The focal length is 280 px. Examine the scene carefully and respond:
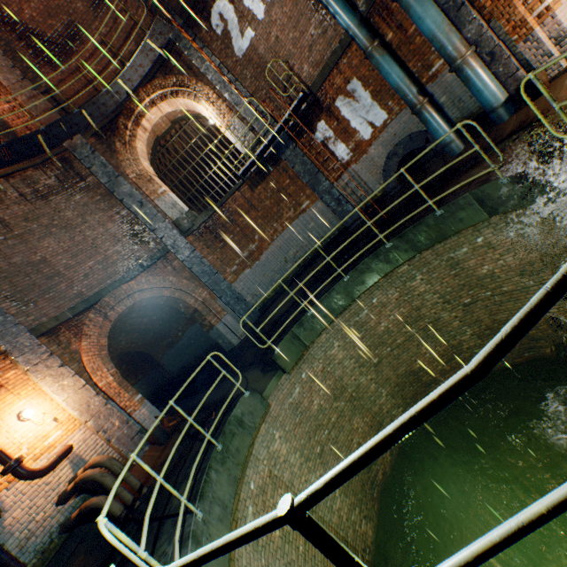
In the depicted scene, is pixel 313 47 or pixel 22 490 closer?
pixel 22 490

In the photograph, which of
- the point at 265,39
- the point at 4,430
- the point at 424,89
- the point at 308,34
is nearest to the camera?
the point at 4,430

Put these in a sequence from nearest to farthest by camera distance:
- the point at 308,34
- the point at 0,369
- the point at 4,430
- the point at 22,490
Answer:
1. the point at 22,490
2. the point at 4,430
3. the point at 0,369
4. the point at 308,34

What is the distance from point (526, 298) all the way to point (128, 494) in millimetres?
9836

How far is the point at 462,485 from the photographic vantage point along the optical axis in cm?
910

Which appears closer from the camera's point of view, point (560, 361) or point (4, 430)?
point (4, 430)

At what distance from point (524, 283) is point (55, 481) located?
37.1ft

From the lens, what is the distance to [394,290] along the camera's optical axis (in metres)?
8.27

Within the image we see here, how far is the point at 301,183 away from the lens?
10820 mm

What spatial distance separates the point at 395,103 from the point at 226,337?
9.60 metres

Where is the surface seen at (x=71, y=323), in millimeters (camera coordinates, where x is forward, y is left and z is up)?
(8344, 6245, -1186)

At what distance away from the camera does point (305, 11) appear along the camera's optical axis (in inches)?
328

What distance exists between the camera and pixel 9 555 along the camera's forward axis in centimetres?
467

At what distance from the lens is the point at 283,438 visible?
707 cm

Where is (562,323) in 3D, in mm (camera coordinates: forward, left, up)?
(6637, -6523, -944)

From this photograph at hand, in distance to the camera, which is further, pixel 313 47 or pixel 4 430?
pixel 313 47

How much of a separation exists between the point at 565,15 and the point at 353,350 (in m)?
8.63

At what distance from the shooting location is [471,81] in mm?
6719

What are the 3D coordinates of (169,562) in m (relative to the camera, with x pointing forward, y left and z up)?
(3.55, 1.43, -3.49)

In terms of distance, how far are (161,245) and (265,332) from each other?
508 centimetres

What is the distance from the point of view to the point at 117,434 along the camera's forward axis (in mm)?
7363

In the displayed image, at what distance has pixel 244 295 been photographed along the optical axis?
36.9ft

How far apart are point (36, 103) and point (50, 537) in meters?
11.7
